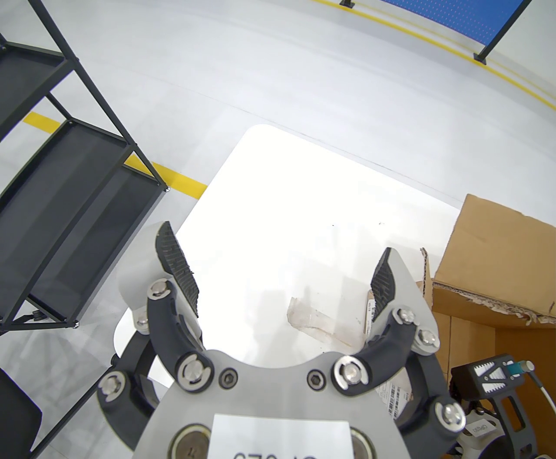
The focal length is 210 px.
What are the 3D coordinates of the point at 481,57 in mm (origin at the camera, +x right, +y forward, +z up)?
(2057, 1749, 1726)

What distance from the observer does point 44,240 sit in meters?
0.68

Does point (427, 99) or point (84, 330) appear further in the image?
point (427, 99)

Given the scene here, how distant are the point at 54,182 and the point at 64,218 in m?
0.18

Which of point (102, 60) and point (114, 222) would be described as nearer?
point (114, 222)

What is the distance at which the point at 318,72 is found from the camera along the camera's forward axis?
154.6 centimetres

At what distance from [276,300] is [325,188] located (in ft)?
0.92

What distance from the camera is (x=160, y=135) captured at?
1252mm

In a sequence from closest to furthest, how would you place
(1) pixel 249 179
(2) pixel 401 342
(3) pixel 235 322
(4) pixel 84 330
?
(2) pixel 401 342
(3) pixel 235 322
(1) pixel 249 179
(4) pixel 84 330

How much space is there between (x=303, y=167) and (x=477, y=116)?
2.02 m

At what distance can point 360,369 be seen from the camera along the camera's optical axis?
0.06 metres

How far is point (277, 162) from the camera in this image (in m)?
0.50

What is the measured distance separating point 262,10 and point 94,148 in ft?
6.83

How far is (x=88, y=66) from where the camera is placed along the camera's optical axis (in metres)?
1.43

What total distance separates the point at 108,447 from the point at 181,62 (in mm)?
2292

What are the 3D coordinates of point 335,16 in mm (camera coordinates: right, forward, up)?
(624, 1828, 2070)

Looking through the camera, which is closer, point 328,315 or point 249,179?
point 328,315

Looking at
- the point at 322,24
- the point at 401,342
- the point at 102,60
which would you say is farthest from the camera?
the point at 322,24

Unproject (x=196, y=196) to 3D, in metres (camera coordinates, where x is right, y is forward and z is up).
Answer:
(-0.403, 1.133, 0.207)

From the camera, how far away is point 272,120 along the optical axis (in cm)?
135.9

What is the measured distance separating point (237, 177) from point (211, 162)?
2.737 feet

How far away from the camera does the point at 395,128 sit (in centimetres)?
140.7

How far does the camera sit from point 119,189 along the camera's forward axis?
108.0cm
